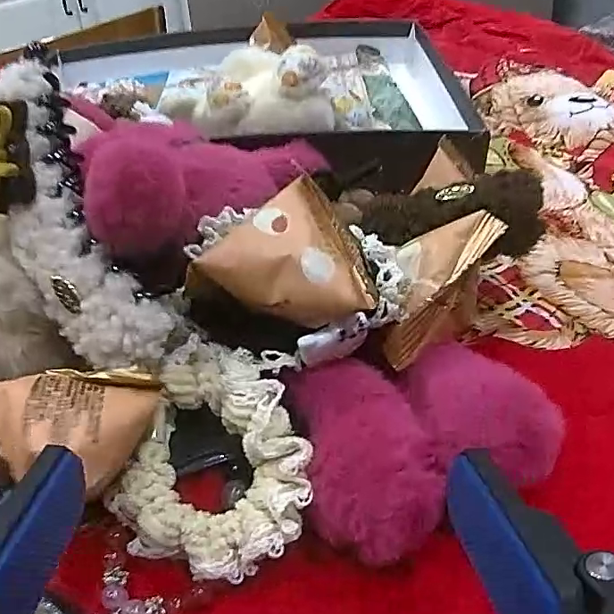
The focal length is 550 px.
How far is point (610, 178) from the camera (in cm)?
26.7
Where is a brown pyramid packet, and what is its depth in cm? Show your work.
Pixel: (290, 261)
Edges: (244, 220), (324, 325)
Size in pixels = √((324 - 244)² + (325 - 220)²) = 132 px
Actual size ≈ 3.9 cm
Depth = focal length · actual size / size in pixels = 550 · 3.9 / 132 = 16.2 cm
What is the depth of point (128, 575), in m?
0.142
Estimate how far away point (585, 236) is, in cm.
23.4
